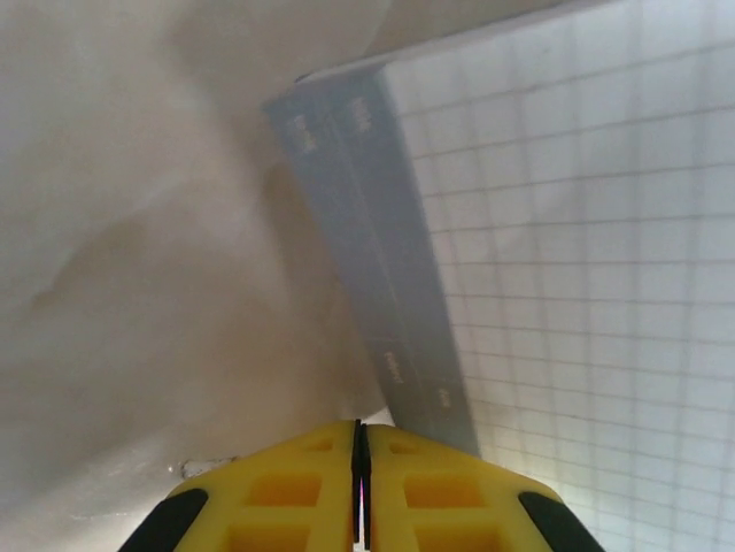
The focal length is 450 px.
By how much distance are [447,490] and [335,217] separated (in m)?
0.046

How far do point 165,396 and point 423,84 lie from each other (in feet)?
0.226

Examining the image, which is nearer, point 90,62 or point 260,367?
point 90,62

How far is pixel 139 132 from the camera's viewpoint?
2.63 inches

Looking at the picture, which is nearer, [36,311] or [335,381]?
[36,311]

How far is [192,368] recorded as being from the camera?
0.083 meters

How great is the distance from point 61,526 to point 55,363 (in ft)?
0.114

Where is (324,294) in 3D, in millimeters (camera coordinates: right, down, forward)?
(-7, 3, 88)

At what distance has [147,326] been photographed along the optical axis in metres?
0.077

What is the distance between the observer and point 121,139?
6.6 cm

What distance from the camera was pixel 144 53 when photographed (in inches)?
2.51

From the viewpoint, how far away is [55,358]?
0.242 ft

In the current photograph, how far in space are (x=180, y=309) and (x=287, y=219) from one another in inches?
0.96

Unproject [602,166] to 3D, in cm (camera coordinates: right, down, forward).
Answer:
(2.5, -1.2, 4.7)

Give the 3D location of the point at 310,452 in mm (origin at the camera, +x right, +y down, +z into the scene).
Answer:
(-8, 29, 76)

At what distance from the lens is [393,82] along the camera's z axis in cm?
5.4

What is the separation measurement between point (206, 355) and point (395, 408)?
0.125 ft

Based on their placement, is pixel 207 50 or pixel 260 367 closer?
pixel 207 50

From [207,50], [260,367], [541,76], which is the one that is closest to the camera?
[541,76]

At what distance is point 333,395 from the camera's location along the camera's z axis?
97 millimetres

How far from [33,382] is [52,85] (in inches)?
1.84

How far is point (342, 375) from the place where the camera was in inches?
3.77

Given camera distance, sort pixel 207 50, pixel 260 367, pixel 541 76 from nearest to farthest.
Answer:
pixel 541 76 < pixel 207 50 < pixel 260 367
